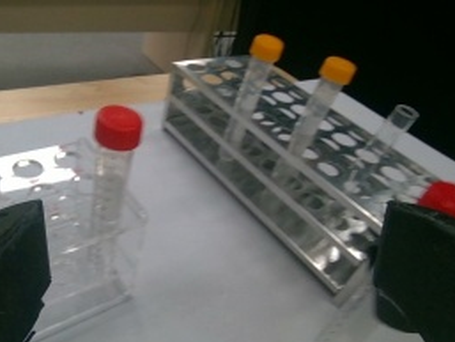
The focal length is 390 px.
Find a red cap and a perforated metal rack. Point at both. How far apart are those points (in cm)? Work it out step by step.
Red cap: at (117, 128), depth ≈ 16.0 cm
Perforated metal rack: at (319, 211), depth ≈ 27.3 cm
Offset across the image ≈ 13.2 cm
Depth offset = 27.3 - 16.0 = 11.3 cm
Distance = sqrt(offset across the image^2 + depth offset^2) = sqrt(13.2^2 + 11.3^2) = 17.4 cm
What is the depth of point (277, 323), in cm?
25.6
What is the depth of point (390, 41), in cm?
104.7
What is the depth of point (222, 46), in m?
1.851
